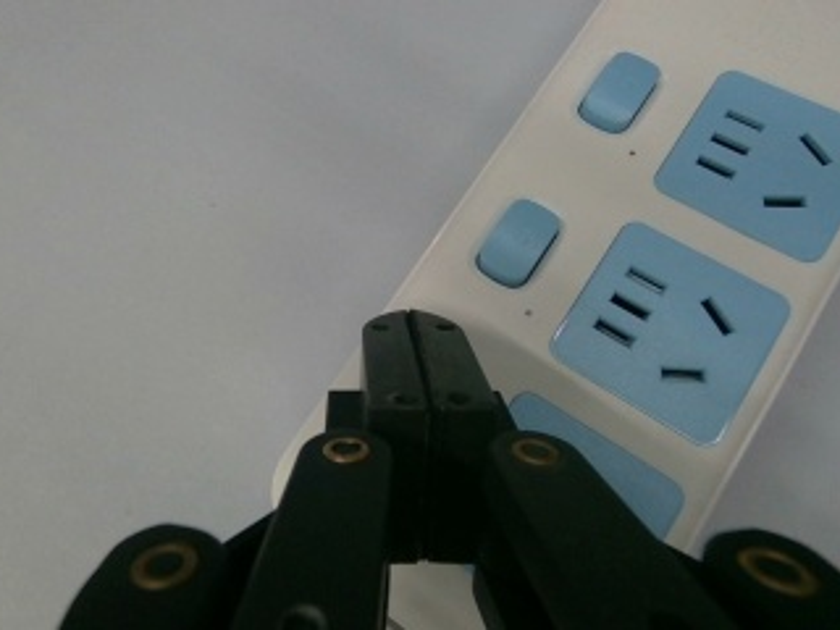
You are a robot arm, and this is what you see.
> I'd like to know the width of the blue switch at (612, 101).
Approx. 11 mm
